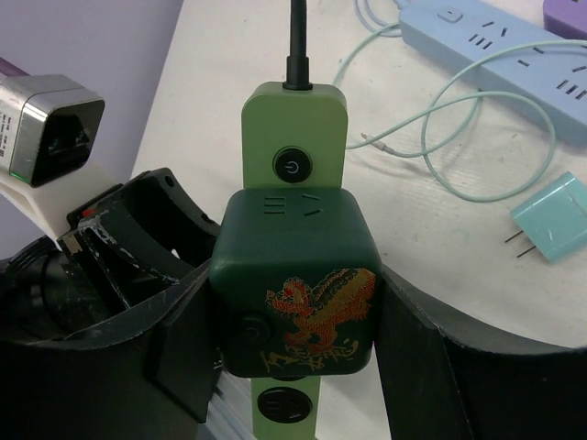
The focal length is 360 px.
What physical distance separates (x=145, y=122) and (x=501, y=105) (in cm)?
57.4

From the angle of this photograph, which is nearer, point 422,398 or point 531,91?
point 422,398

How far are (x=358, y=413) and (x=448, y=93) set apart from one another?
0.285 metres

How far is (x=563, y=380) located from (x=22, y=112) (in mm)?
189

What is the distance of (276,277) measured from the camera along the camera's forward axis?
0.111m

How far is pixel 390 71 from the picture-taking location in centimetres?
33.2

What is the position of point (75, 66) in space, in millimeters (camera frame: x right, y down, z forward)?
(-343, -243, 543)

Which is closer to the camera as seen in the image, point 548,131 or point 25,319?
point 25,319

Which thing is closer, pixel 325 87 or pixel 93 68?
pixel 325 87

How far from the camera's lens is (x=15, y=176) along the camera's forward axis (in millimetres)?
156

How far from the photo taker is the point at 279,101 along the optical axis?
0.462 feet

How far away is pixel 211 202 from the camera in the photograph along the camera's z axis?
472mm

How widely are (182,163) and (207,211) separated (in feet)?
0.329

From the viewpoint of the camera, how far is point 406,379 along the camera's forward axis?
95mm

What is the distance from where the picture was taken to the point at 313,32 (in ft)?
1.294

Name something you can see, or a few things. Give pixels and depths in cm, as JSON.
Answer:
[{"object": "blue strip", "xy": [495, 47], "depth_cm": 24.4}, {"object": "dark green cube plug", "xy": [293, 276], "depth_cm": 11.1}]

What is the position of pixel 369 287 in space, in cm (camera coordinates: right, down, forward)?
(2.2, 2.0, 11.4)

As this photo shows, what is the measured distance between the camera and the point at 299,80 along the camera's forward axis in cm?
14.6
